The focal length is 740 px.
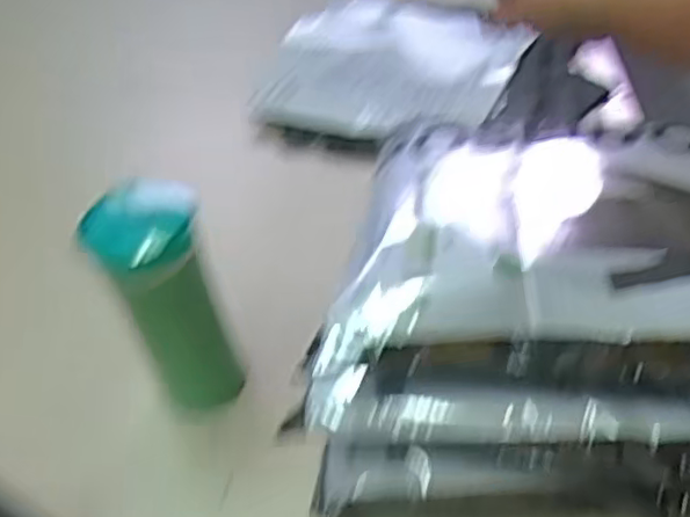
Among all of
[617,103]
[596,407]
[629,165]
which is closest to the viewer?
[596,407]

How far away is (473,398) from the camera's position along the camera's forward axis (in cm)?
46.3

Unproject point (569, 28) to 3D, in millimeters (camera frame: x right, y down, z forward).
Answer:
(207, -212, 670)

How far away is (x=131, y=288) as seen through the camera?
50.8 cm

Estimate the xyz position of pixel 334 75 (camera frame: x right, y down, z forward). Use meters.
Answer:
(-0.013, -0.240, 0.971)

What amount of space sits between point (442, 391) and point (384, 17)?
66.6cm

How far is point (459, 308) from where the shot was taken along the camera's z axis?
417mm

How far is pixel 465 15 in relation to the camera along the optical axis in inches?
40.14

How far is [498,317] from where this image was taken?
412mm

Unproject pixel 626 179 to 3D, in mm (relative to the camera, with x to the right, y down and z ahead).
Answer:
(183, -51, 471)

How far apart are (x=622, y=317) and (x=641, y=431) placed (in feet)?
0.239

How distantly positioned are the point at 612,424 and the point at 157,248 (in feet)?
0.980

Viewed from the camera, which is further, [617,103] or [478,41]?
[478,41]

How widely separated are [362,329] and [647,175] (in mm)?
217

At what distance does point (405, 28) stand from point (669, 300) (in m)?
0.692

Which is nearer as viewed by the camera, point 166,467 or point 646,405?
point 646,405

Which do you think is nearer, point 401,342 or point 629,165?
point 401,342

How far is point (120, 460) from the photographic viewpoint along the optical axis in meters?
0.554

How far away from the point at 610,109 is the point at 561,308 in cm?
55.3

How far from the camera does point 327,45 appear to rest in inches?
36.34

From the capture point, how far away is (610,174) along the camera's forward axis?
47.5 centimetres

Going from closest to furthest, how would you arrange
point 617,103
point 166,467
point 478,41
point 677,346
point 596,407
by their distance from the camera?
point 677,346
point 596,407
point 166,467
point 617,103
point 478,41

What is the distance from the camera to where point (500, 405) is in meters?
0.460
